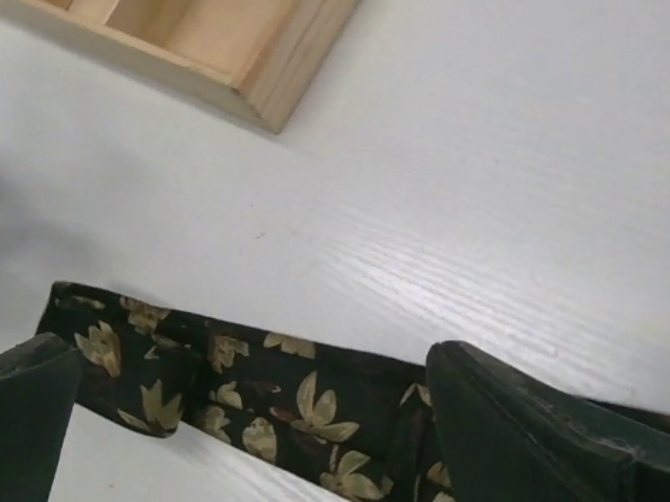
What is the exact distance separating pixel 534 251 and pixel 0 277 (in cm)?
32.8

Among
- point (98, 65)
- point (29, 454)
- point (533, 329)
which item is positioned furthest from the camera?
point (98, 65)

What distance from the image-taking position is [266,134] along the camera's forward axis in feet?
1.129

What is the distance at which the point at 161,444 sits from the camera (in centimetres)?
30.8

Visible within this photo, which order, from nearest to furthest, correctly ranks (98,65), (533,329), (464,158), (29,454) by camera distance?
1. (29,454)
2. (533,329)
3. (464,158)
4. (98,65)

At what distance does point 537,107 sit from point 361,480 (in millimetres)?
186

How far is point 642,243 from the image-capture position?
0.263 m

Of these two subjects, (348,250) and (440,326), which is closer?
(440,326)

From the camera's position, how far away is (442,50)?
32.2 cm

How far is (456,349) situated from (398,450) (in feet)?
0.427

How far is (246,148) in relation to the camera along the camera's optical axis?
1.136ft

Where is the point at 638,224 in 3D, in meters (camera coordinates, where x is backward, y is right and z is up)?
(-0.266, 0.123, 0.010)

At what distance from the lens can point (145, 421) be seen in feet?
0.872

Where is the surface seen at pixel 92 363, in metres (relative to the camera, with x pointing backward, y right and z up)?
(-0.276, -0.114, -0.053)

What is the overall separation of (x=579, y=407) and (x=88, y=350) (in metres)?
0.235

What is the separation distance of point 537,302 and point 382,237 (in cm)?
7.6

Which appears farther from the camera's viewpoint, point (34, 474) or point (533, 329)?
point (533, 329)

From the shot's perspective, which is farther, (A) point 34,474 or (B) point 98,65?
(B) point 98,65

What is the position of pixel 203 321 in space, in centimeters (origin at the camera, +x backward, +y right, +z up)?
(-31.8, -7.0, -3.7)

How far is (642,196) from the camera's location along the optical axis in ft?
0.882

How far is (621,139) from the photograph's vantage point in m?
0.279

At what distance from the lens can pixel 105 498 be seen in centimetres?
31.0

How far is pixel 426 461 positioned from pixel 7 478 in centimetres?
18.3
